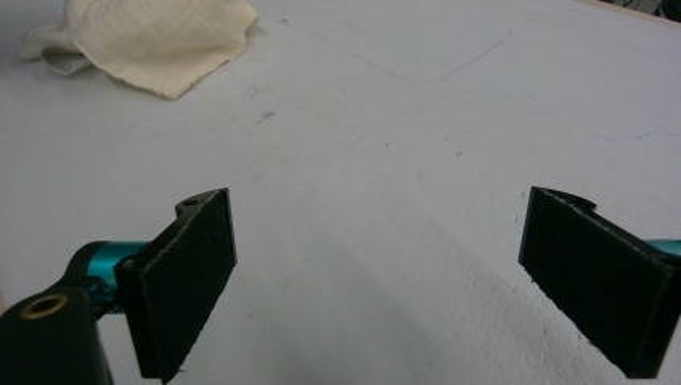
Prompt: Need depth of the cloth @ 145,36 from the camera. I need it in cm. Roughly is fine. Digits only.
Response: 25

Prompt: Need depth of the spot at 411,172 from the camera. I need it in cm. Roughly is fine. Digits only.
Response: 20

Prompt: Need depth of the spot at 269,247 from the camera. I need it in cm. Roughly is fine. Digits only.
Response: 17

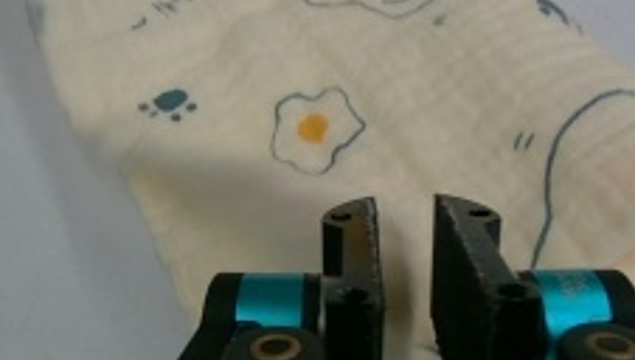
Prompt: Need depth of the cloth @ 310,29 from the camera. I need it in cm. Roughly is fine. Digits only.
Response: 21

Prompt: Need depth of the spot at 633,215 from the camera. I need it in cm. Roughly is fine. Digits only.
Response: 14

Prompt: Need depth of the spot at 259,139 from the camera. I need it in cm. Roughly is fine. Digits only.
Response: 19

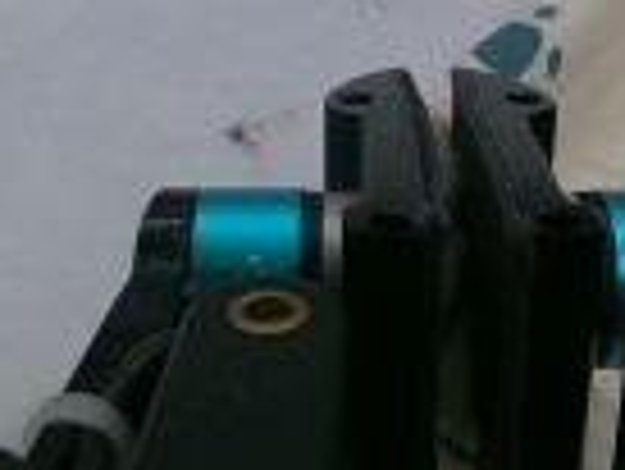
Prompt: Need depth of the spot at 221,326 from the camera. I need it in cm. Roughly is fine. Digits only.
Response: 7

Prompt: Need depth of the spot at 93,25 from the camera. I need it in cm. Roughly is fine. Digits only.
Response: 18

Prompt: Need depth of the spot at 298,25 from the camera. I need it in cm. Roughly is fine. Digits only.
Response: 19

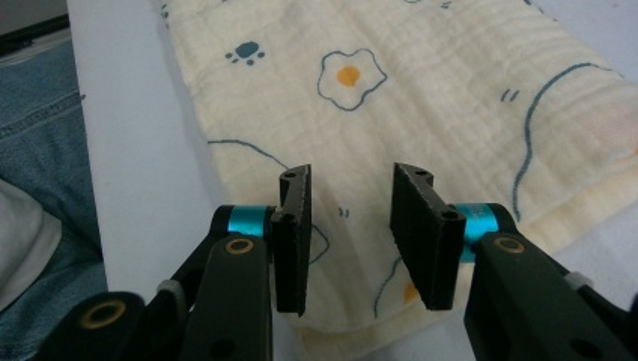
Prompt: Need depth of the spot at 265,179 from the camera. I need it in cm. Roughly is fine. Digits only.
Response: 13

Prompt: Need depth of the spot at 401,289 from the camera. I need it in cm. Roughly is fine. Digits only.
Response: 10

Prompt: Need depth of the cloth @ 453,91 from the camera. I need it in cm. Roughly is fine. Digits only.
Response: 13

